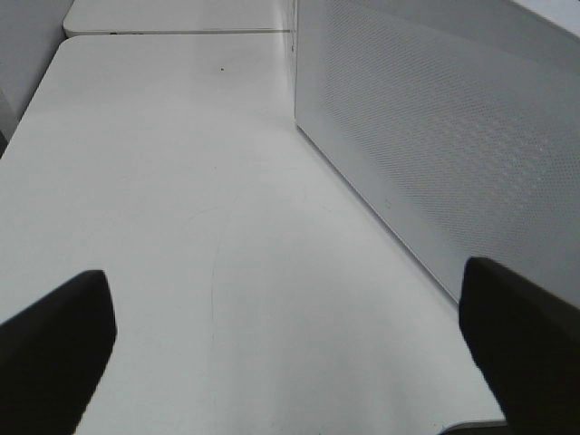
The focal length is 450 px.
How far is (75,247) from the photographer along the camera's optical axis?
0.43 m

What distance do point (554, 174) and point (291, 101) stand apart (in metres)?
0.37

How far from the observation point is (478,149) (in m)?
0.30

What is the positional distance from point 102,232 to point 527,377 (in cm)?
41.7

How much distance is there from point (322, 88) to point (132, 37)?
378mm

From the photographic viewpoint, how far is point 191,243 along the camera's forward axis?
0.43m

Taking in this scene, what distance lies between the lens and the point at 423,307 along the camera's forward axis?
1.272ft

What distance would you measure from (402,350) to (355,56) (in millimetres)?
249

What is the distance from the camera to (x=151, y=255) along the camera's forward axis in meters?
0.42

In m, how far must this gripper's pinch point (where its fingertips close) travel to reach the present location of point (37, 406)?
0.06

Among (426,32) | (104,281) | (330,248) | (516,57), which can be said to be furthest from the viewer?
(330,248)

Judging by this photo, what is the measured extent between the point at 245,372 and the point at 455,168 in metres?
0.22

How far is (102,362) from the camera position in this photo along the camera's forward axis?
115 mm

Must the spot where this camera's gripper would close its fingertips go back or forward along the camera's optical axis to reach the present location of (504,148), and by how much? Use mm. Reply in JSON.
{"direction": "forward", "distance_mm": 163}

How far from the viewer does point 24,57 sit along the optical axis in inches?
23.17

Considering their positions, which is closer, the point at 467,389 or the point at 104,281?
the point at 104,281

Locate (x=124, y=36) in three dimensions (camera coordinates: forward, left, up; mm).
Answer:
(689, 250, 246)

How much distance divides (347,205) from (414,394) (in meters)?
0.19

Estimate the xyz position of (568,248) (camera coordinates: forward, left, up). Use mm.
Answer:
(268, -166, -30)

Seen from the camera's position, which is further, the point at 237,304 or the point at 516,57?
the point at 237,304

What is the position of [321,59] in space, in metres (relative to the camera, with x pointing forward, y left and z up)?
(0.441, -0.032, 0.136)

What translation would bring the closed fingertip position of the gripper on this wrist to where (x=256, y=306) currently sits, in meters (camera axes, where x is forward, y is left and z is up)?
(0.267, 0.028, -0.063)

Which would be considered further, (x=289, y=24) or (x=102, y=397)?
(x=289, y=24)

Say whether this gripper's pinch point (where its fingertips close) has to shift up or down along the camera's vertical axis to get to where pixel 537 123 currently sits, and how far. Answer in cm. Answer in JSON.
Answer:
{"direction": "up", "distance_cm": 7.4}

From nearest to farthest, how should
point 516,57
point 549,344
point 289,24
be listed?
point 549,344 < point 516,57 < point 289,24

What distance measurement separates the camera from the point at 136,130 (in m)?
0.54

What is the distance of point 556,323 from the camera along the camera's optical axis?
85 millimetres
